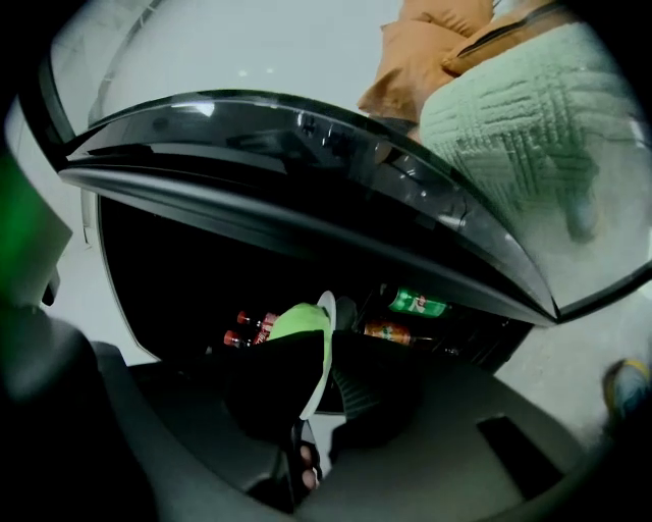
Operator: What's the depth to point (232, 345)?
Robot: 24.2 cm.
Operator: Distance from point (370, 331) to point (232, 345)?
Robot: 26.0 cm.
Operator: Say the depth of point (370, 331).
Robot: 26.4 cm.
